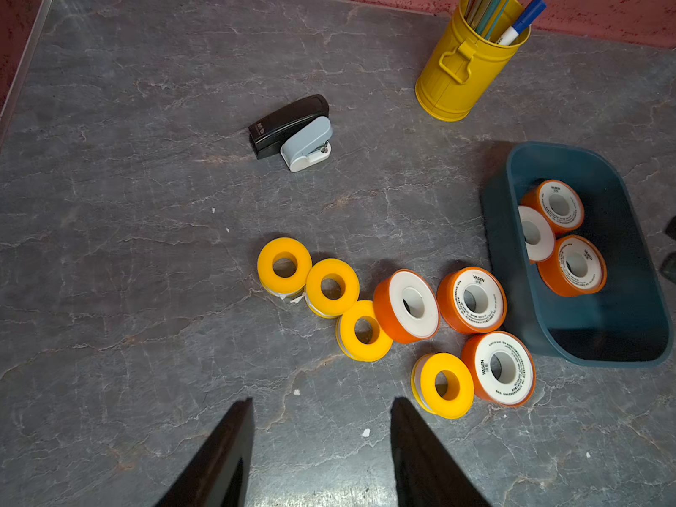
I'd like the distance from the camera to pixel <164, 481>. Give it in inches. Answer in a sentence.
The distance from the camera to pixel <164, 481> is 9.6 inches.
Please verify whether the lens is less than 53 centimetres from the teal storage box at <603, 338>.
Yes
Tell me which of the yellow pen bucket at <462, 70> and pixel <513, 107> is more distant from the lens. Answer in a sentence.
Ranking the yellow pen bucket at <462, 70> and pixel <513, 107> by depth, the farther comes out as pixel <513, 107>.
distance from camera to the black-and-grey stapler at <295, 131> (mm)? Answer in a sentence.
In this image, the depth of the black-and-grey stapler at <295, 131> is roughly 342 millimetres.
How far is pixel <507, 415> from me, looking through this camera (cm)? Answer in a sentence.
Pixel <507, 415> lies at roughly 32.9 centimetres from the camera.
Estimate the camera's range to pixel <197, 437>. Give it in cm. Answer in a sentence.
Measured from the camera, pixel <197, 437> is 25.9 centimetres away.
